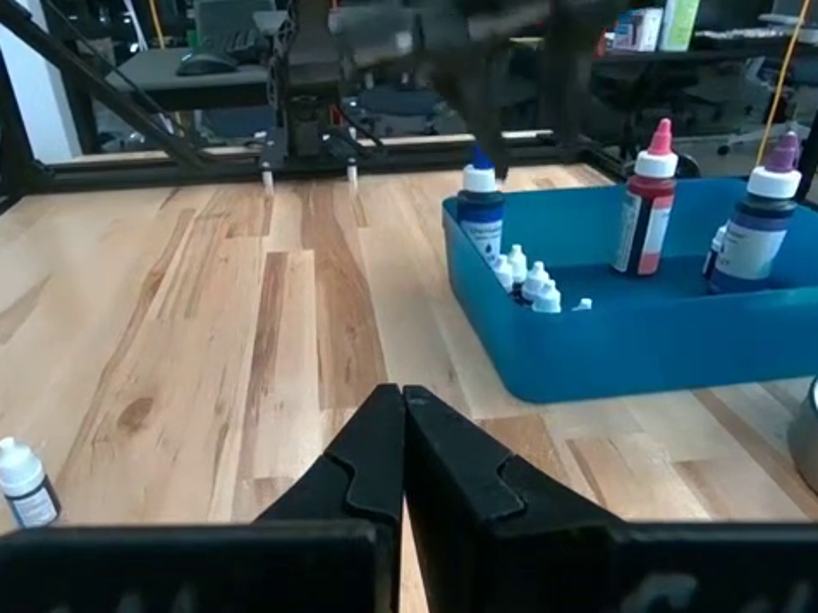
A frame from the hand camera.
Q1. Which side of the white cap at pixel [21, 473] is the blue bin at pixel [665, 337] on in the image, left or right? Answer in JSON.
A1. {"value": "right"}

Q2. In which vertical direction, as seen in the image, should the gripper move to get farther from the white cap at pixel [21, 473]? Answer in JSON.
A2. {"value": "up"}

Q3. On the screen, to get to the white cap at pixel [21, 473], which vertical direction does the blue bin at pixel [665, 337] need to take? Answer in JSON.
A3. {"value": "down"}

